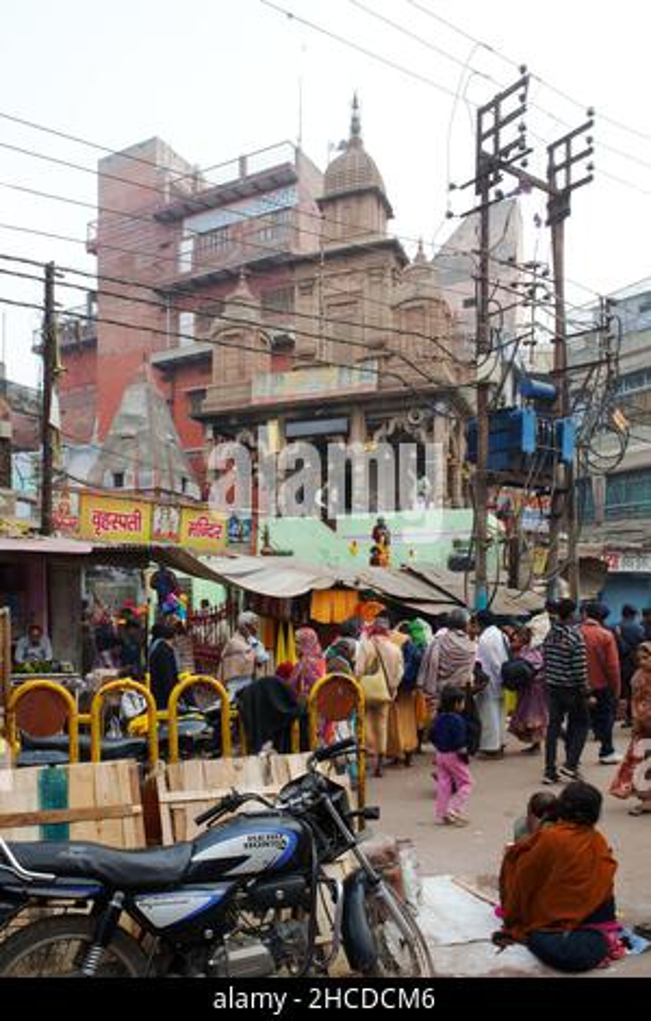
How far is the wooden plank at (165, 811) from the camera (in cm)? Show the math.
Edges: (160, 769), (168, 845)
True size ≈ 38.0 cm
Apparent size = √((168 - 160)² + (845 - 769)²) = 76 px
Focal length ≈ 870 px
Distance = focal length · true size / apparent size = 870 · 38.0 / 76 = 435.0 cm
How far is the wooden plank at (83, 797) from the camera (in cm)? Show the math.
Edges: (82, 763), (82, 840)
True size ≈ 38.2 cm
Apparent size = 840 - 763 = 77 px
Distance = focal length · true size / apparent size = 870 · 38.2 / 77 = 431.6 cm
